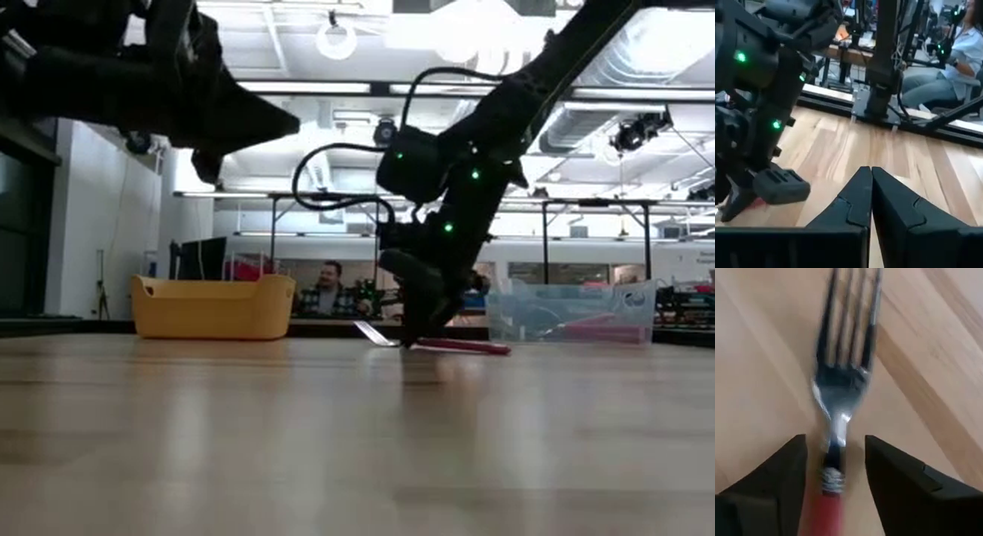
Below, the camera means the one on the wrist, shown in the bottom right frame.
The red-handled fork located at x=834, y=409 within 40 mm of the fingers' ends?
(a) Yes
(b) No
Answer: a
